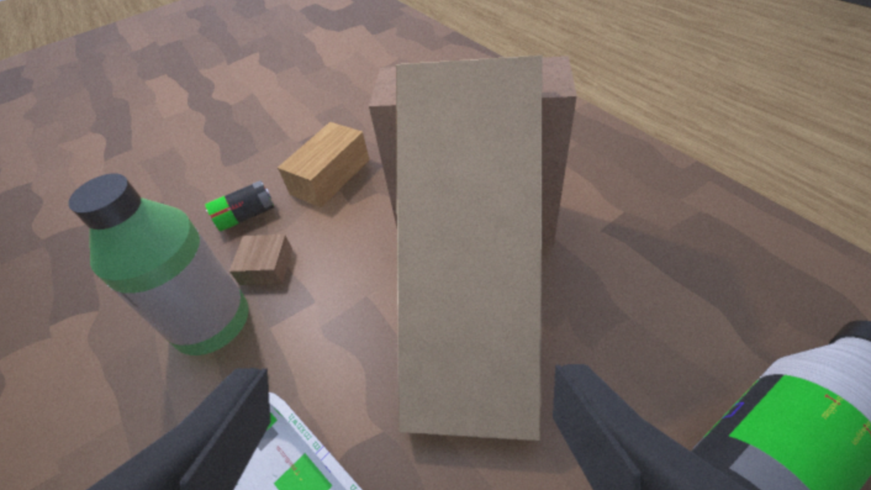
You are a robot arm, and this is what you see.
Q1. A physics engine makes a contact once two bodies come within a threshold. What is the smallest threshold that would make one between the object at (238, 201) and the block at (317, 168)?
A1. 1.5 cm

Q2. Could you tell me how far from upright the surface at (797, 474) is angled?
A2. 81°

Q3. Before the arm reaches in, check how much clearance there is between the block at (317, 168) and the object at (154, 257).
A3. 10.0 cm

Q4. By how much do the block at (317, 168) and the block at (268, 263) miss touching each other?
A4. 4.8 cm

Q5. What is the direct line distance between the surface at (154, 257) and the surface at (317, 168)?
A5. 16.3 cm

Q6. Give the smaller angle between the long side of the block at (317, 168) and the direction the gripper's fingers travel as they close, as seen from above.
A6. 57°

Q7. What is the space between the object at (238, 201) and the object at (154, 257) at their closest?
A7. 5.5 cm

